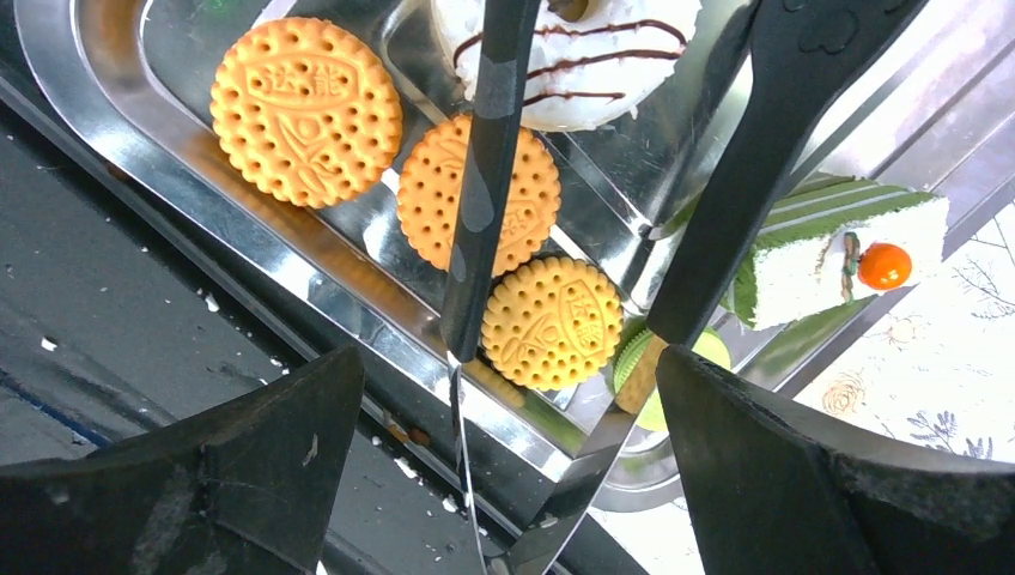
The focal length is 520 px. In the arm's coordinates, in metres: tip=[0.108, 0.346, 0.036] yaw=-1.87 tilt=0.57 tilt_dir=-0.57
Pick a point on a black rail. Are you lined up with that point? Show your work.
Black rail: pixel (180, 359)
Where the gripper would land: (499, 327)
Offset right in the image ~ -0.102 m
Offset up in the image ~ -0.006 m
Image right, in the arm's axes = (cos(yaw), sin(yaw)) = (cos(-1.87), sin(-1.87)) = (-0.295, -0.956)
Image up, in the arm's axes = (-sin(yaw), cos(yaw)) = (0.956, -0.295)
Move = offset right * image right + offset up * image up = -0.102 * (-0.295, -0.956) + (-0.006) * (0.956, -0.295) = (0.024, 0.099) m
Goal = tip + move = (0.108, 0.346) + (0.024, 0.099) = (0.132, 0.445) m
Distance to move = sqrt(0.024**2 + 0.099**2) = 0.102 m
Lined up (within 0.02 m)? 0.102 >= 0.02, so no
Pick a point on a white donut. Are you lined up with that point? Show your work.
White donut: pixel (575, 60)
Where the gripper would land: (499, 327)
Offset right in the image ~ 0.015 m
Offset up in the image ~ 0.078 m
Image right, in the arm's axes = (cos(yaw), sin(yaw)) = (cos(-1.87), sin(-1.87)) = (-0.295, -0.956)
Image up, in the arm's axes = (-sin(yaw), cos(yaw)) = (0.956, -0.295)
Move = offset right * image right + offset up * image up = 0.015 * (-0.295, -0.956) + 0.078 * (0.956, -0.295) = (0.070, -0.037) m
Goal = tip + move = (0.108, 0.346) + (0.070, -0.037) = (0.178, 0.309) m
Distance to move = sqrt(0.070**2 + (-0.037)**2) = 0.079 m
Lined up (within 0.02 m)? 0.079 >= 0.02, so no
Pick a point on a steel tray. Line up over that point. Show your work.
Steel tray: pixel (359, 294)
Where the gripper would land: (499, 327)
Offset right in the image ~ -0.043 m
Offset up in the image ~ 0.014 m
Image right, in the arm's axes = (cos(yaw), sin(yaw)) = (cos(-1.87), sin(-1.87)) = (-0.295, -0.956)
Image up, in the arm's axes = (-sin(yaw), cos(yaw)) = (0.956, -0.295)
Move = offset right * image right + offset up * image up = -0.043 * (-0.295, -0.956) + 0.014 * (0.956, -0.295) = (0.026, 0.037) m
Goal = tip + move = (0.108, 0.346) + (0.026, 0.037) = (0.134, 0.383) m
Distance to move = sqrt(0.026**2 + 0.037**2) = 0.045 m
Lined up already (within 0.02 m)? 0.045 >= 0.02, so no
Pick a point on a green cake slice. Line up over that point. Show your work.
Green cake slice: pixel (838, 258)
Where the gripper would land: (499, 327)
Offset right in the image ~ 0.093 m
Offset up in the image ~ 0.027 m
Image right, in the arm's axes = (cos(yaw), sin(yaw)) = (cos(-1.87), sin(-1.87)) = (-0.295, -0.956)
Image up, in the arm's axes = (-sin(yaw), cos(yaw)) = (0.956, -0.295)
Move = offset right * image right + offset up * image up = 0.093 * (-0.295, -0.956) + 0.027 * (0.956, -0.295) = (-0.002, -0.097) m
Goal = tip + move = (0.108, 0.346) + (-0.002, -0.097) = (0.106, 0.249) m
Distance to move = sqrt((-0.002)**2 + (-0.097)**2) = 0.097 m
Lined up already (within 0.02 m)? 0.097 >= 0.02, so no
